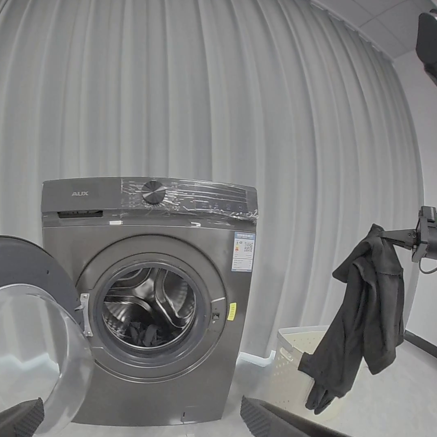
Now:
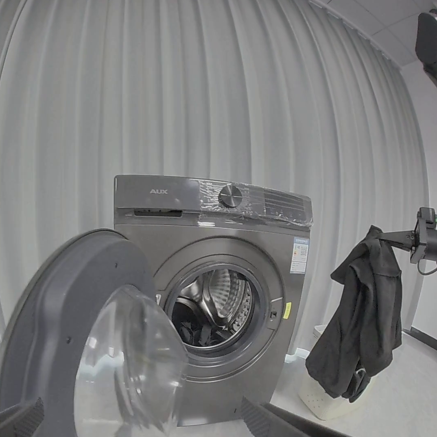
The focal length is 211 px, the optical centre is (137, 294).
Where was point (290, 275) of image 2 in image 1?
[231, 273]
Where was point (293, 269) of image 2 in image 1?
[235, 267]
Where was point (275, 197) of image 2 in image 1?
[210, 189]
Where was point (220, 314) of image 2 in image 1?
[177, 315]
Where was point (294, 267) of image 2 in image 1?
[236, 264]
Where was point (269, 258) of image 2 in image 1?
[205, 255]
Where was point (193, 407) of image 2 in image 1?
[137, 408]
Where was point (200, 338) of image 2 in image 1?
[145, 338]
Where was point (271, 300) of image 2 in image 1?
[212, 300]
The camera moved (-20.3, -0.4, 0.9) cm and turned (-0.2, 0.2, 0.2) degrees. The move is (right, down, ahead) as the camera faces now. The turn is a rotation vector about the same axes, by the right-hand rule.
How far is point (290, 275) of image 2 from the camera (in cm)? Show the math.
Same point in image 1: (231, 273)
Lens distortion: too large to triangulate
Depth by eye ≈ 56.6 cm
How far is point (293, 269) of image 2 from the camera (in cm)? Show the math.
Same point in image 1: (235, 267)
Lens distortion: too large to triangulate
Depth by eye ≈ 56.1 cm
